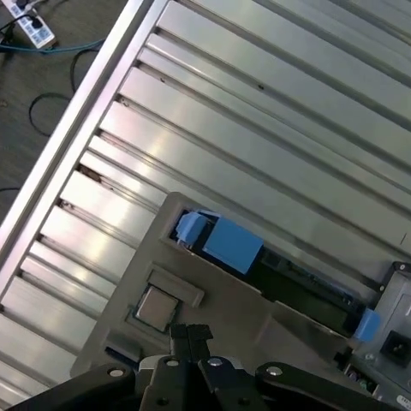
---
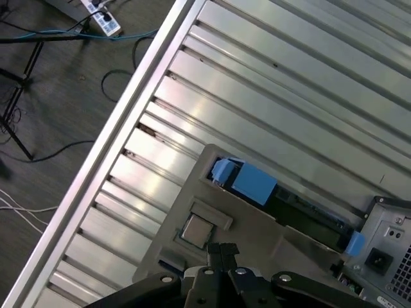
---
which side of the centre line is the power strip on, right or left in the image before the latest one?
Left
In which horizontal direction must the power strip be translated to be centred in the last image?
Right
